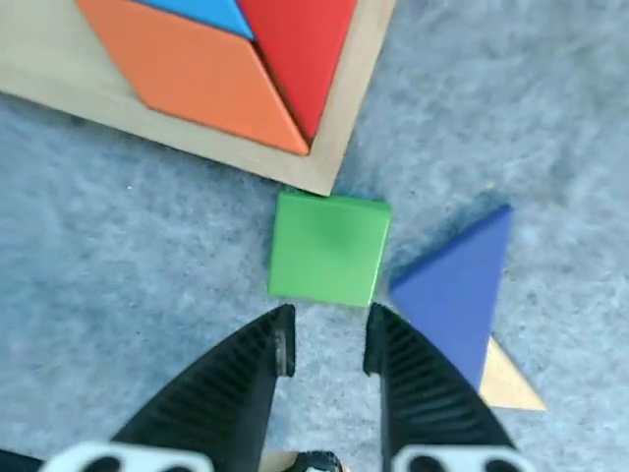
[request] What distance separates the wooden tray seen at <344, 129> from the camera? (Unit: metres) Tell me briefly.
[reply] Roughly 0.124 meters from the viewpoint.
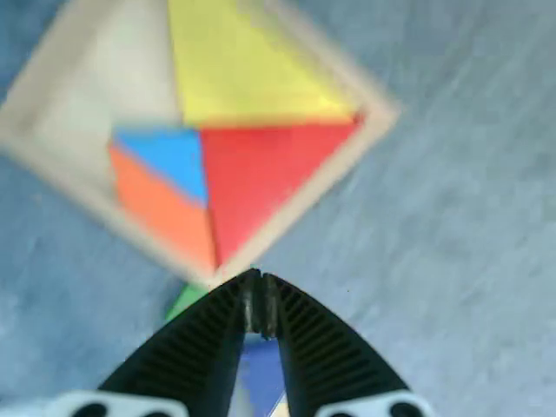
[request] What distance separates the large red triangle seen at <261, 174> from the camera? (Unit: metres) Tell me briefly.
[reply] Roughly 0.163 meters from the viewpoint.
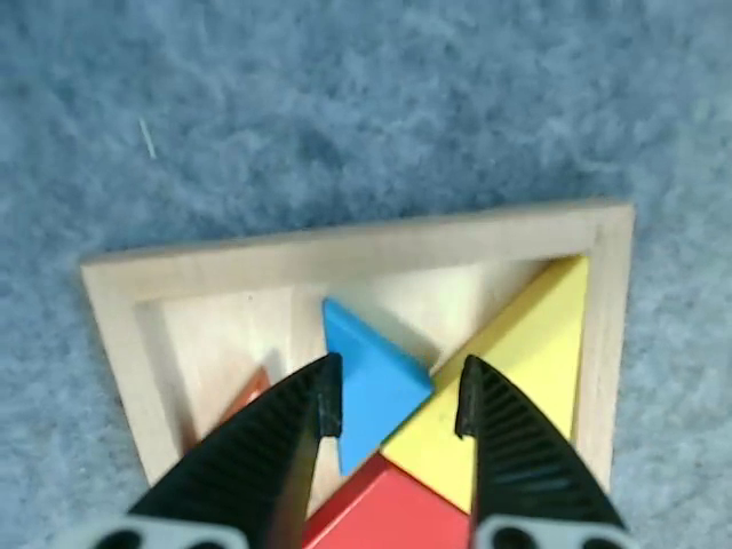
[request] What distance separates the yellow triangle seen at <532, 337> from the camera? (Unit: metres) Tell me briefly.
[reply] Roughly 0.121 meters from the viewpoint.
